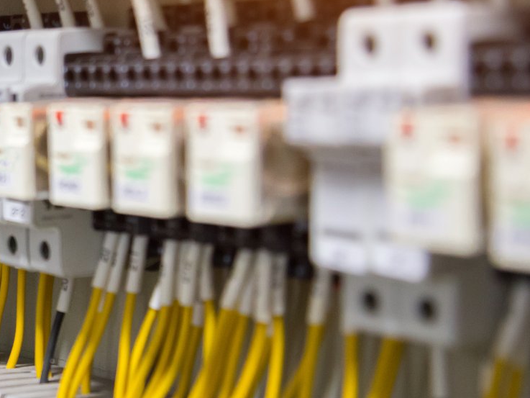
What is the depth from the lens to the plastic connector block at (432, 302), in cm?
53.2
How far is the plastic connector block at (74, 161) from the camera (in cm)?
57.1
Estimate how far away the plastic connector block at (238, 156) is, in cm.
54.2
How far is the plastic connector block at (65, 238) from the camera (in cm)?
61.9
